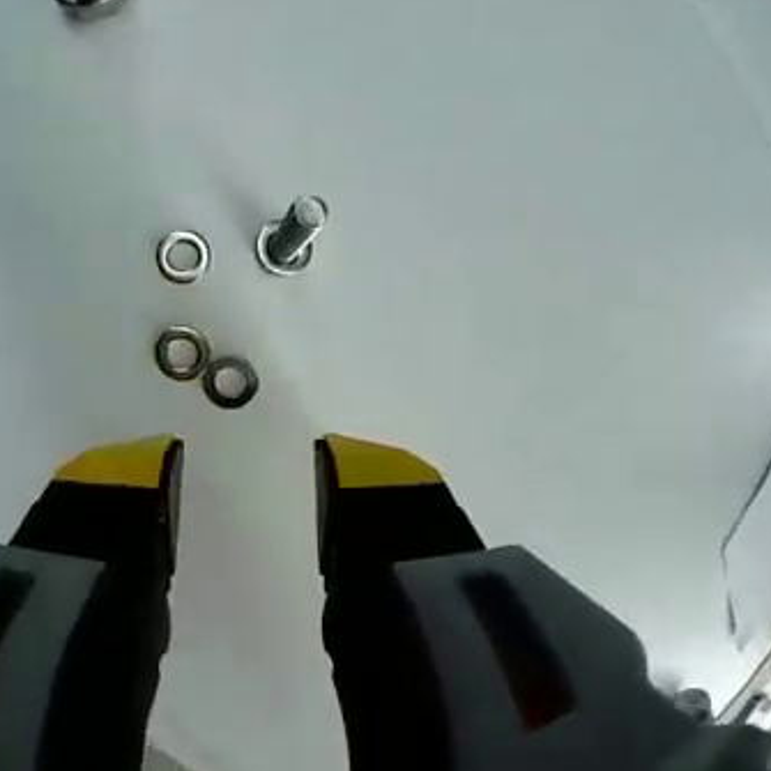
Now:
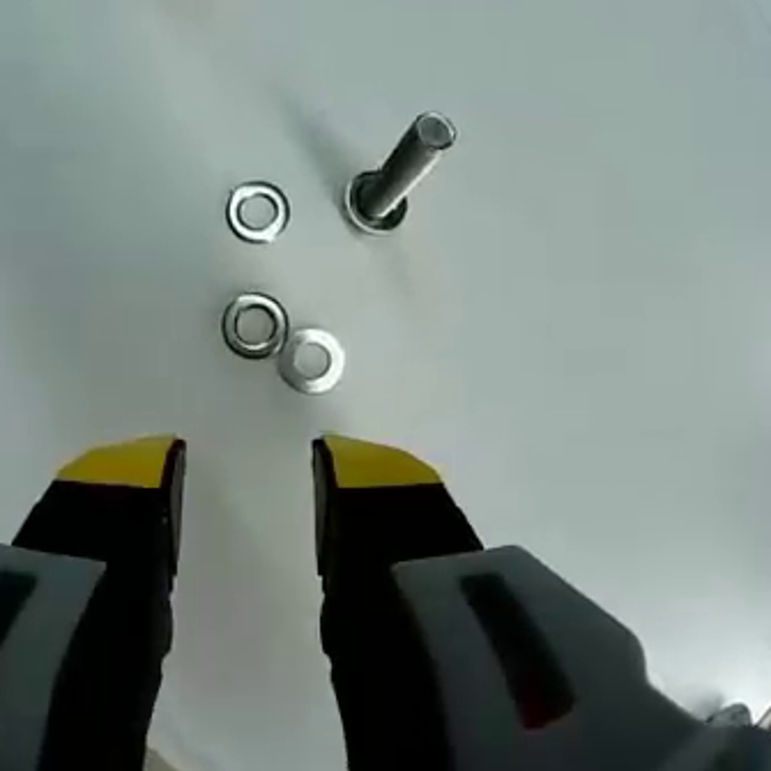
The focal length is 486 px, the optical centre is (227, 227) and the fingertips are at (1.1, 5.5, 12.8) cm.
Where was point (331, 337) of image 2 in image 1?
[248, 363]
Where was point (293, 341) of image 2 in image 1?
[215, 366]
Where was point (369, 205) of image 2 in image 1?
[277, 253]
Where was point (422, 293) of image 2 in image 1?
[331, 324]
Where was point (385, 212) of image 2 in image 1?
[292, 257]
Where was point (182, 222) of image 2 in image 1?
[119, 265]
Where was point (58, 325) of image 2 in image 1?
[17, 351]
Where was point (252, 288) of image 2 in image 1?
[179, 322]
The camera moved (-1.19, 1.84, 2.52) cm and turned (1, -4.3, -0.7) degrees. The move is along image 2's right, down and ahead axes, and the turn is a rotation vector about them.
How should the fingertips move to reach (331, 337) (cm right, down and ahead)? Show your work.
Same point in image 1: (248, 363)
Lens distortion: small
Corrected for the turn = (248, 363) rotated by (-1, 4.3, 0.7) degrees = (283, 374)
Shift in x = 283 − 331 = -48 px
Pixels from centre = 283 − 227 = 56 px
Depth = (focal length × move right − pixels from centre × move ahead) ÷ shift = (486 × (-1.19) − 56 × 2.52) ÷ (-48) = (-578.34 − 141.12) ÷ (-48) = -719.46 ÷ (-48) = 15.0 cm
Right of the camera = (x − centre x) × depth ÷ focal length = (331 − 227) × 15.0 ÷ 486 = 3.2 cm
Down from the camera = (y − centre y) × depth ÷ focal length = (337 − 227) × 15.0 ÷ 486 = 3.4 cm
From the fingertips = (right, down, depth) − fingertips = (3.2, 3.4, 15.0) − (1.1, 5.5, 12.8) = (2.1, -2.1, 2.2) cm
Between the fingers? no
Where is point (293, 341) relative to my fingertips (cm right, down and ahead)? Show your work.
Same point in image 1: (215, 366)
Lens distortion: small
Corrected for the turn = (215, 366) rotated by (-1, 4.3, 0.7) degrees = (250, 375)
Shift in x = 250 − 293 = -43 px
Pixels from centre = 250 − 227 = 23 px
Depth = (focal length × move right − pixels from centre × move ahead) ÷ shift = (486 × (-1.19) − 23 × 2.52) ÷ (-43) = (-578.34 − 57.96) ÷ (-43) = -636.3 ÷ (-43) = 14.8 cm
Right of the camera ≈ 2.1 cm
Down from the camera ≈ 3.6 cm
From the fingertips = (right, down, depth) − fingertips = (2.1, 3.6, 14.8) − (1.1, 5.5, 12.8) = (1.0, -1.9, 2.0) cm
Between the fingers? no
